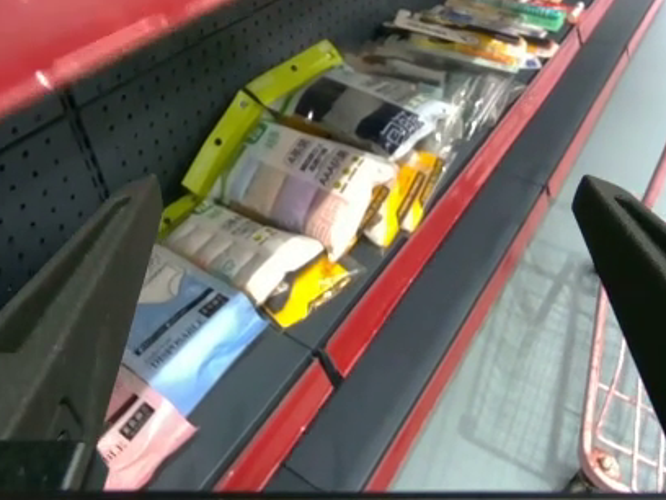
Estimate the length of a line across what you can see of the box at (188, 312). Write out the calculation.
True span ≈ 11.4 cm
Opposite edges: (137, 373), (216, 279)
Apparent span = √((216 − 137)² + (373 − 279)²) = 123 px
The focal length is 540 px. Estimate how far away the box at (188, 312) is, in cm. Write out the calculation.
Depth = focal length × true span ÷ apparent span = 540 × 11.4 ÷ 123 = 50.0 cm
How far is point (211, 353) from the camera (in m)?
0.495
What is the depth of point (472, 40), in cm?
94.8
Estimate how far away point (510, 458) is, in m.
0.960
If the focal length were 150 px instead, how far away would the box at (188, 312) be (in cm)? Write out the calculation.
Depth = focal length × true span ÷ apparent span = 150 × 11.4 ÷ 123 = 13.9 cm
